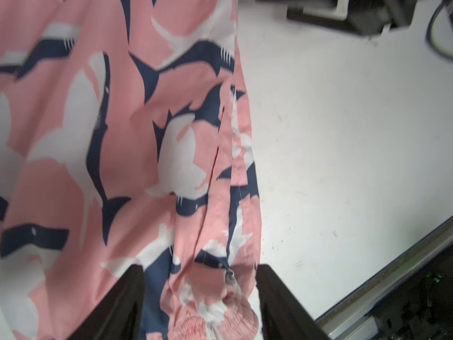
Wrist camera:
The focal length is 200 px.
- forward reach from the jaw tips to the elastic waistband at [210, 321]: 27 mm
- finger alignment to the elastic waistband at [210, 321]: right 6 mm / down 95 mm
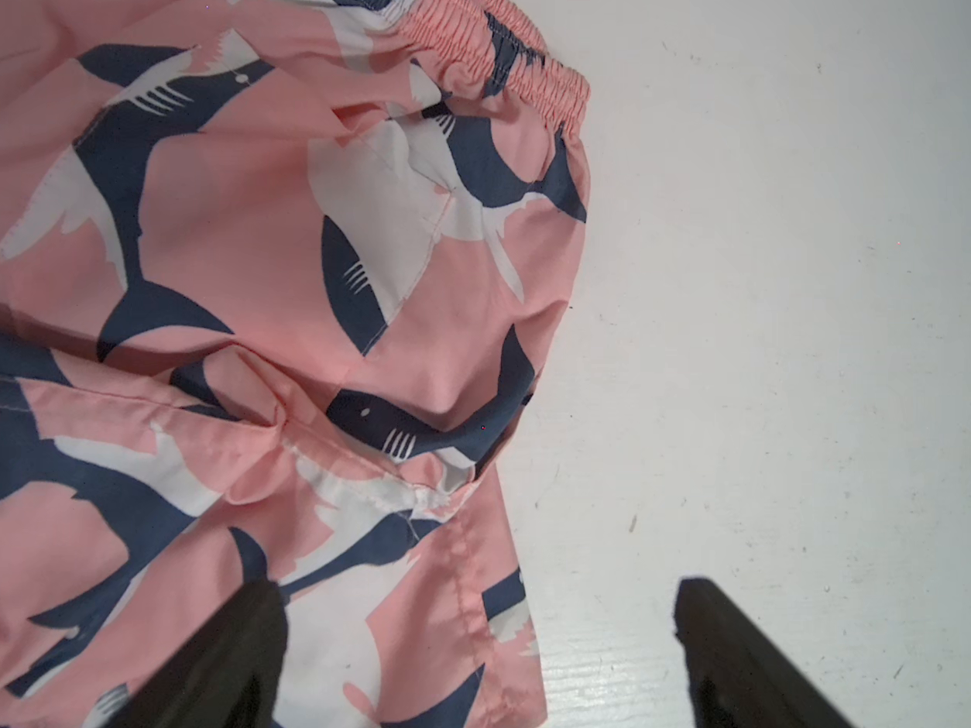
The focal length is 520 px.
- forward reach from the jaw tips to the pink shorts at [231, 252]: 104 mm
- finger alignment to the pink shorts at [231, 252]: left 86 mm / up 24 mm
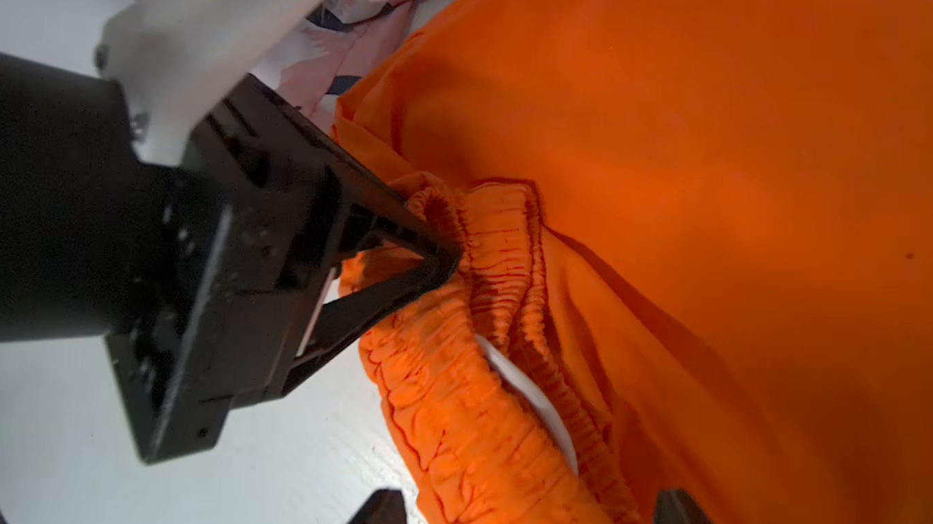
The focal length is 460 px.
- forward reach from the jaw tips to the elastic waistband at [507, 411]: 48 mm
